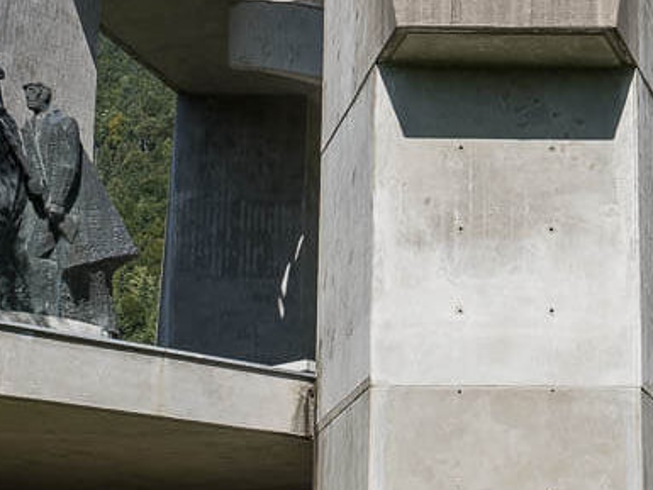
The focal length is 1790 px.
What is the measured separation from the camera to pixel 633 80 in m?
11.9

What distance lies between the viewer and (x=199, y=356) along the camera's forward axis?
1235 cm

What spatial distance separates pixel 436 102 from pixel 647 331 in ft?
6.78

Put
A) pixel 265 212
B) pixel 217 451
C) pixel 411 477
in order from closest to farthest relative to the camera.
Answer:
1. pixel 411 477
2. pixel 217 451
3. pixel 265 212

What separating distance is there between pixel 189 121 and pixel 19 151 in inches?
398

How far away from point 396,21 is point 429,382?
2329mm

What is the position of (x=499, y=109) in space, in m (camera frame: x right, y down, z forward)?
(1.15, -0.91, 11.95)

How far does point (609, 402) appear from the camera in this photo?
11.4m

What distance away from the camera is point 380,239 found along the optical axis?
11770mm

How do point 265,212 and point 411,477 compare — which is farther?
point 265,212

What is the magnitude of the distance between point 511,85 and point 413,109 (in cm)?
68

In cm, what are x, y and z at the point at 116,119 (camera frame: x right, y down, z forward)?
(-740, -447, 6466)

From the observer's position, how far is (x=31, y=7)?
15.5m

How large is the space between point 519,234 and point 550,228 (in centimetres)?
21

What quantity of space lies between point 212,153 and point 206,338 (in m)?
2.28

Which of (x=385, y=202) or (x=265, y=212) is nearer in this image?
(x=385, y=202)

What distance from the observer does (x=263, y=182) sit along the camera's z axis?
22.3 meters

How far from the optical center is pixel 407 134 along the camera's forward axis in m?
11.9

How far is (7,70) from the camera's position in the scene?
49.5 feet

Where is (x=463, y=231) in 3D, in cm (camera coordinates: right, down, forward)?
(90, -9, 1180)

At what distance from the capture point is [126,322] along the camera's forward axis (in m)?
52.0

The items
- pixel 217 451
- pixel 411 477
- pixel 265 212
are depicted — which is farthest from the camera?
pixel 265 212
